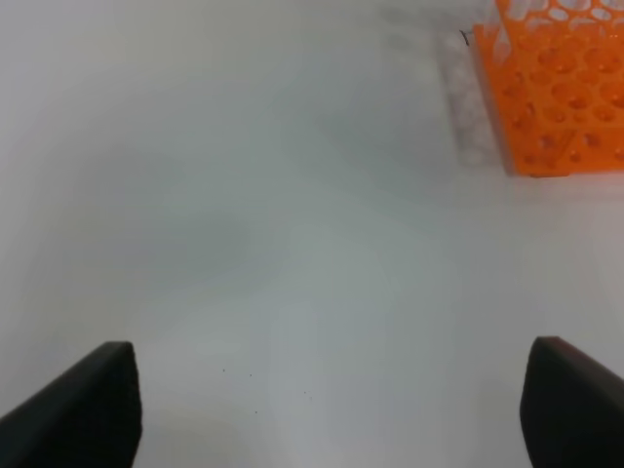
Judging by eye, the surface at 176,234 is 403 mm from the camera.
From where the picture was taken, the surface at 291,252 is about 397 mm away.
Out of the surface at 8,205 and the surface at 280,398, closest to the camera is the surface at 280,398.
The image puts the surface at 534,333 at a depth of 368 mm.
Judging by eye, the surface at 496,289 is 387 mm from the camera.
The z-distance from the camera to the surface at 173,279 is 381 mm.
